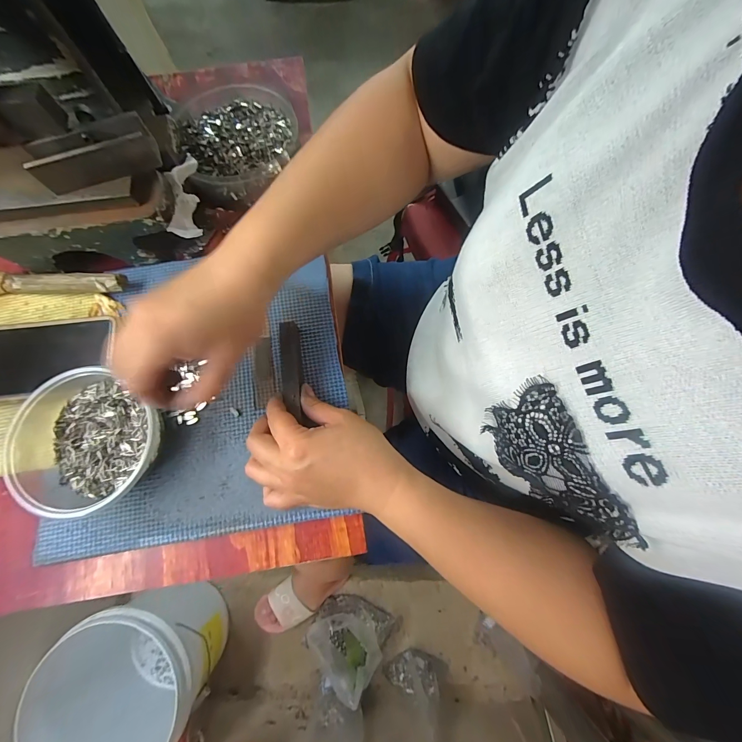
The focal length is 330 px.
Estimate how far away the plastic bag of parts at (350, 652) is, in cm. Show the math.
Edge pixels: (382, 608), (338, 700)
Physical span ≈ 23.0 cm
Span in the image = sqrt((382 - 338)^2 + (700 - 608)^2) = 102 px
Distance = focal length * physical span / span in the image = 330 * 23.0 / 102 = 74.4 cm
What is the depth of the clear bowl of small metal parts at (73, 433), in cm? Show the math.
Edge pixels: (5, 441), (161, 440)
Physical span ≈ 13.2 cm
Span in the image = sqrt((161 - 5)^2 + (441 - 440)^2) = 156 px
Distance = focal length * physical span / span in the image = 330 * 13.2 / 156 = 27.9 cm
